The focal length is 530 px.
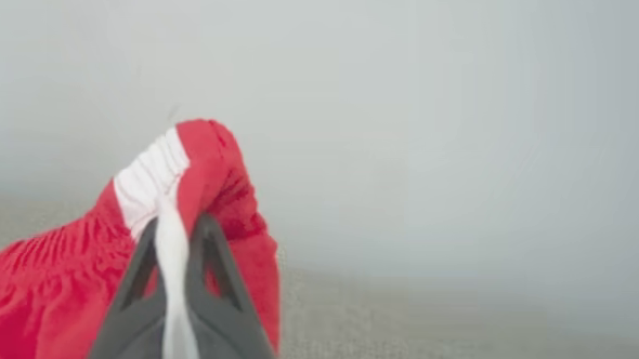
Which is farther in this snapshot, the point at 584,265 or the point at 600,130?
the point at 584,265

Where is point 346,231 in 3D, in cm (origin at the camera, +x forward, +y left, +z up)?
(50.2, -2.3, -4.9)

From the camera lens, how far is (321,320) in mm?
301

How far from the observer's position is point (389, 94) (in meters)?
0.448

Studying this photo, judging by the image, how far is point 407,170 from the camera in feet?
1.553

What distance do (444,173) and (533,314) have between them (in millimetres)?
162

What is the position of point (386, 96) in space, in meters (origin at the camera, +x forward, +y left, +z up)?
(0.449, -0.050, 0.065)

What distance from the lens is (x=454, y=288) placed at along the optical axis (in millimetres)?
518

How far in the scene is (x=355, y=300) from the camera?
0.326 metres

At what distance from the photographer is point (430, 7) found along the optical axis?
421 mm

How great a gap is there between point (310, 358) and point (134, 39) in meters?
0.309

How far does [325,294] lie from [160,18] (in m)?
0.264

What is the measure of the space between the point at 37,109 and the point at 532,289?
1.579 feet

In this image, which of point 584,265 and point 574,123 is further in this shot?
point 584,265

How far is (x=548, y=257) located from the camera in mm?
497

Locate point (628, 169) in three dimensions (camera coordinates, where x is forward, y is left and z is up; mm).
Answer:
(461, -231, 6)

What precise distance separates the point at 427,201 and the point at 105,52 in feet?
1.004

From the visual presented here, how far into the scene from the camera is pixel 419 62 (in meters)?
0.437

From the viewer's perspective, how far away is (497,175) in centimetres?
47.1

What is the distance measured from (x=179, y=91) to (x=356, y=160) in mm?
164
